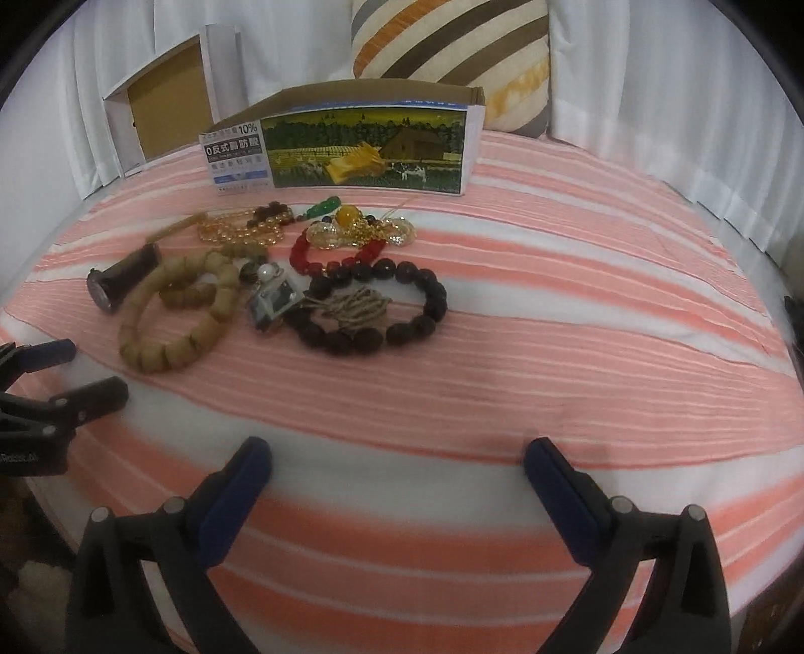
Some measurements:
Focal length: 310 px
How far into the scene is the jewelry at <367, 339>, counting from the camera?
13.9 centimetres
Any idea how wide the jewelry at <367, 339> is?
8.1 centimetres
